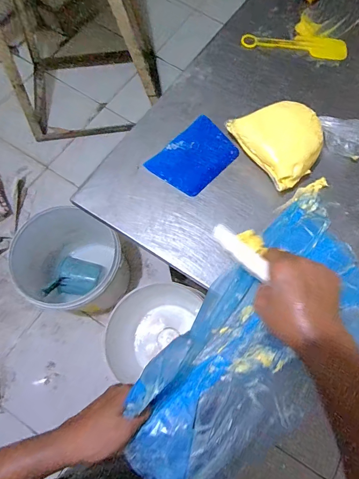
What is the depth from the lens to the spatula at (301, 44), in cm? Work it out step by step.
Opposite edges: (240, 41), (347, 50)
True size across the line of sight ≈ 19.7 cm
Apparent size = √((347 − 240)² + (50 − 41)²) = 107 px
Focal length ≈ 320 px
Distance = focal length × true size / apparent size = 320 × 19.7 / 107 = 58.9 cm
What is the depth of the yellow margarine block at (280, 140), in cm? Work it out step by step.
Opposite edges: (232, 119), (292, 188)
True size across the line of sight ≈ 13.6 cm
Apparent size = √((292 − 232)² + (188 − 119)²) = 91 px
Distance = focal length × true size / apparent size = 320 × 13.6 / 91 = 47.8 cm
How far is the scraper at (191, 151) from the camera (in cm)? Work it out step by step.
Opposite edges: (162, 180), (219, 128)
True size across the line of sight ≈ 11.7 cm
Apparent size = √((219 − 162)² + (180 − 128)²) = 77 px
Distance = focal length × true size / apparent size = 320 × 11.7 / 77 = 48.6 cm
